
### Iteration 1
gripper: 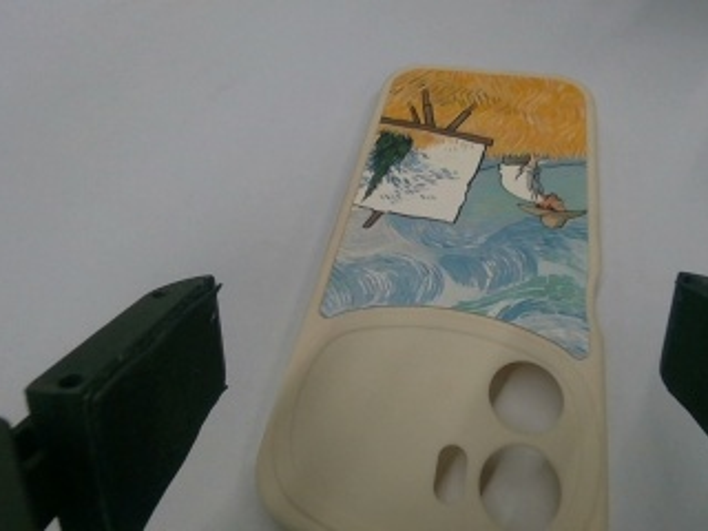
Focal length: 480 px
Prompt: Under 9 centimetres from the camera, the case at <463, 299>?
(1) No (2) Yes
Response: 1

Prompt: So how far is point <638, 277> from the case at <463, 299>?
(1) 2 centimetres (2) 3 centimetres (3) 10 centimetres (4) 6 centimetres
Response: 4

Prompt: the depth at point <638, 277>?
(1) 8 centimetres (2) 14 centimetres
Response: 2


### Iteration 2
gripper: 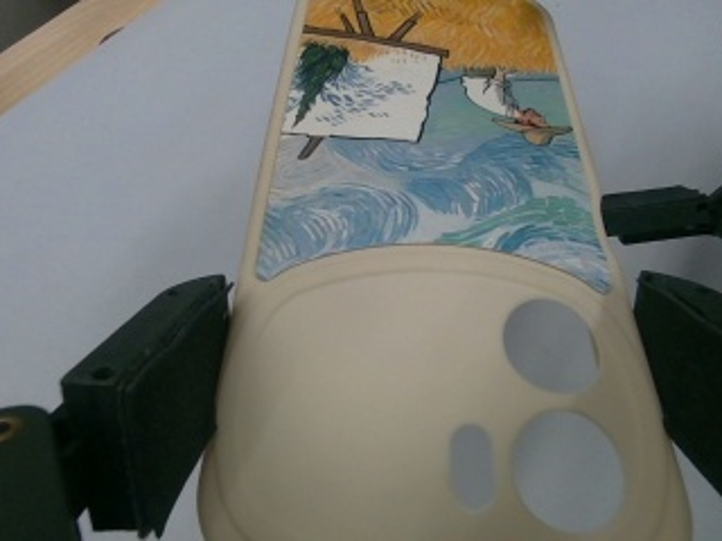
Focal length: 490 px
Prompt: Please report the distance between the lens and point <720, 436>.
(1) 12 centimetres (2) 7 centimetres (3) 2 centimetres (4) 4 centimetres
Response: 2

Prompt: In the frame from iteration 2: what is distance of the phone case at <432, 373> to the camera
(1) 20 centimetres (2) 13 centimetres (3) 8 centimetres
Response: 3

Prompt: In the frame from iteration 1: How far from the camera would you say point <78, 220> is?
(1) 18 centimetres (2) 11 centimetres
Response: 1

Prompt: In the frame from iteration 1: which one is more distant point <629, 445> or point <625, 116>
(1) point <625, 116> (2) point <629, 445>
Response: 1

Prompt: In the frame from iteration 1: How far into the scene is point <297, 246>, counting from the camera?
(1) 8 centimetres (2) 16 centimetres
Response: 2

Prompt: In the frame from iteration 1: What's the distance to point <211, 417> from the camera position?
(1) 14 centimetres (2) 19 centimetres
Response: 1

